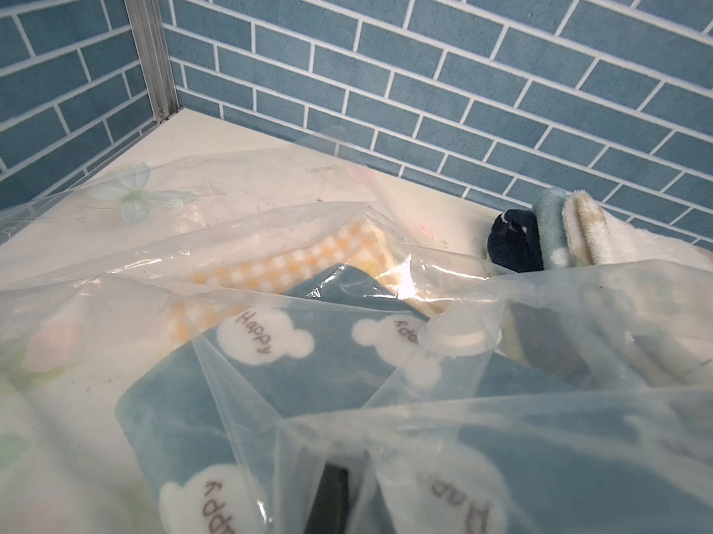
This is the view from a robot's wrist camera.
Please verify whether the lens is less than 80 cm from the point at x=70, y=186. Answer yes or no. Yes
Camera distance of the point at x=569, y=151? 48.1 cm
Tell me the distance from the viewpoint to the point at x=138, y=26. 43.4 cm
Report the depth value at the point at x=289, y=142. 50.3 cm
